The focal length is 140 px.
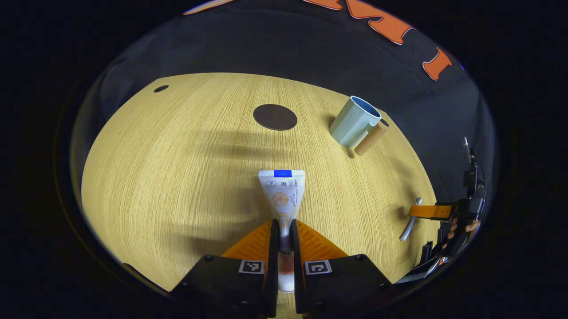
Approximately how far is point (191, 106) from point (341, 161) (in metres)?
0.357

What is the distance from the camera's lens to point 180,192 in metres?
0.154

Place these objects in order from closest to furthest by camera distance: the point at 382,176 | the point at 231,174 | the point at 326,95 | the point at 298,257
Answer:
1. the point at 298,257
2. the point at 231,174
3. the point at 382,176
4. the point at 326,95

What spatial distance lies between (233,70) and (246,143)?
407mm

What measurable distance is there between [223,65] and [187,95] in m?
0.230

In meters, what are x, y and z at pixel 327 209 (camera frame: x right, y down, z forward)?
(0.067, 0.082, 0.198)

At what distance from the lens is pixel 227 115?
0.261 metres

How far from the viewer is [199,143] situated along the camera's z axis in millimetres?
206

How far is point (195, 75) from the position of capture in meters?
0.345

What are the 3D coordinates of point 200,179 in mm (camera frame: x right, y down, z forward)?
(-117, 27, 175)

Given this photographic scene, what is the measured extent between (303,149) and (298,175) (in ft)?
0.421

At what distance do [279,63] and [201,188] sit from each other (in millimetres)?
511

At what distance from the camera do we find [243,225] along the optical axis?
0.156m

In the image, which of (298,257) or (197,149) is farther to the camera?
(197,149)

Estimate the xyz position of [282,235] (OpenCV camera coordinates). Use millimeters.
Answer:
(-1, 76, 114)

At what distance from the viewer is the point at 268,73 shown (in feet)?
1.411

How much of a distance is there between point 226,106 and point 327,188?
11.00 inches

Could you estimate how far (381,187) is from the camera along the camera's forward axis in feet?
0.848

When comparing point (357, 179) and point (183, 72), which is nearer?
point (357, 179)

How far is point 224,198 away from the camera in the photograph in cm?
17.0

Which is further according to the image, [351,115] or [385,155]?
[385,155]

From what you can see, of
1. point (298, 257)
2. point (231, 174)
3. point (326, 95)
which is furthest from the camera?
point (326, 95)

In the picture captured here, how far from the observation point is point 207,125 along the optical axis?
0.762 ft
